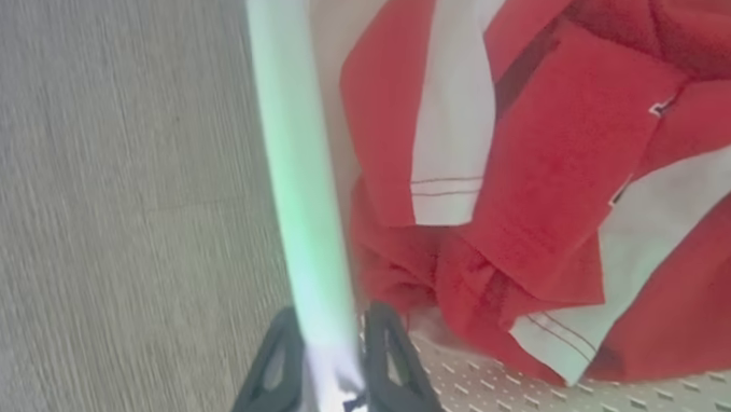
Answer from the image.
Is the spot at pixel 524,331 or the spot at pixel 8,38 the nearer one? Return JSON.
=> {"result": "spot at pixel 524,331"}
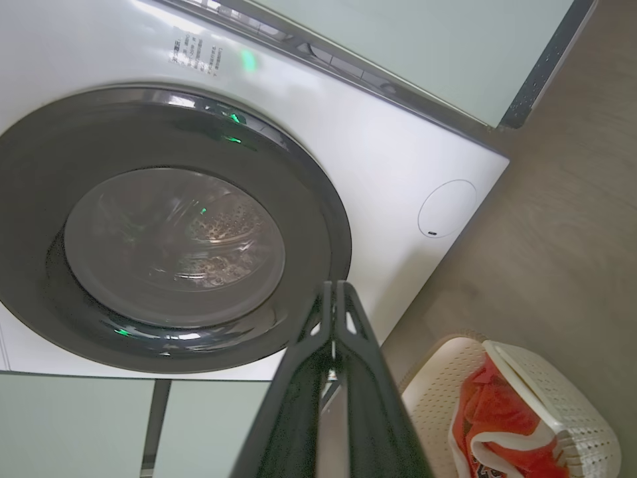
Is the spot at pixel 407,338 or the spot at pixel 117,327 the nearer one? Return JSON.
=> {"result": "spot at pixel 117,327"}
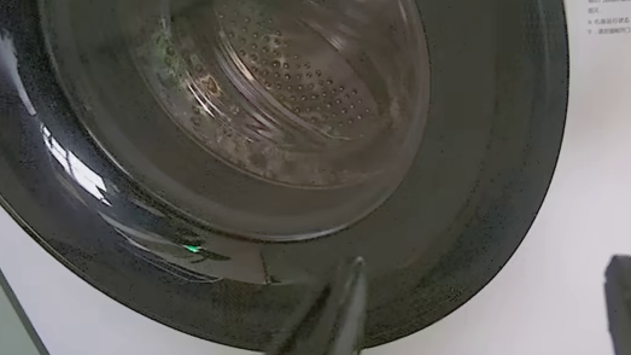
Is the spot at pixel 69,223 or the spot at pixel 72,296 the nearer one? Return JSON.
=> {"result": "spot at pixel 69,223"}
